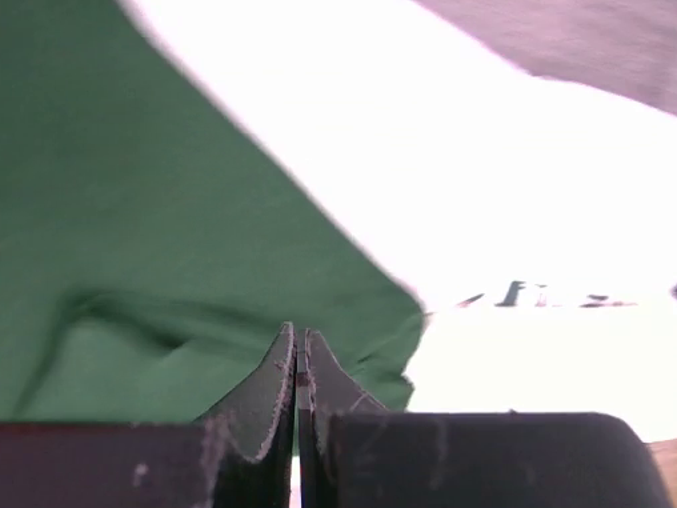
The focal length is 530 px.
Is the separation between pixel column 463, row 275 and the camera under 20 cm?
No
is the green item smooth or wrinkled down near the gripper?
wrinkled, with a few creases
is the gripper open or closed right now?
the gripper looks closed, with its two tips together.
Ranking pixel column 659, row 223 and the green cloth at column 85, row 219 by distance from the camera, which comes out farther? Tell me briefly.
I'd go with pixel column 659, row 223.
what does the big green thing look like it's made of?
soft fabric
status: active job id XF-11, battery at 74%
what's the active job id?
the active job id is XF-11.
